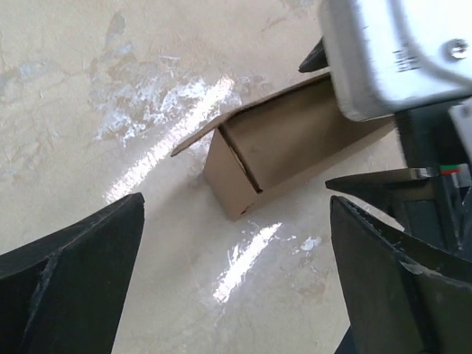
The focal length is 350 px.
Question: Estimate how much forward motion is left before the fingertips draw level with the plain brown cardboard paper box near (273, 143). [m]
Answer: The forward offset of the plain brown cardboard paper box from the gripper's fingertips along the gripper's pointing direction is 0.068 m.

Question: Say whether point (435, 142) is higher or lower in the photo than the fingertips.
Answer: In the photo, point (435, 142) appears higher than the fingertips.

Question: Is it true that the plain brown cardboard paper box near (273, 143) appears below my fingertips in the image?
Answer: No.

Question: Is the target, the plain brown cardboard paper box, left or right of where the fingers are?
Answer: Horizontally, the plain brown cardboard paper box is offset from the gripper to the right.

